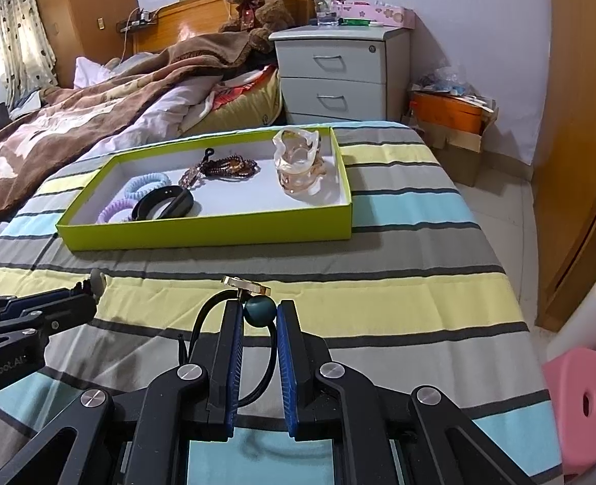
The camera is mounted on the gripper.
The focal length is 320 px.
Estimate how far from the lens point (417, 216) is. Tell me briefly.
Close to 259 mm.
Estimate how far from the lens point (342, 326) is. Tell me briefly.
Close to 190 mm.
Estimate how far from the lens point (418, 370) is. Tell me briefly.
Close to 162 mm.
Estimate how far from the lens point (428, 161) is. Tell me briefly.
Close to 326 mm.
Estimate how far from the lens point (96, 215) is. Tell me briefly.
Close to 302 mm.
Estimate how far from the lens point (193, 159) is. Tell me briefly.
Close to 353 mm.
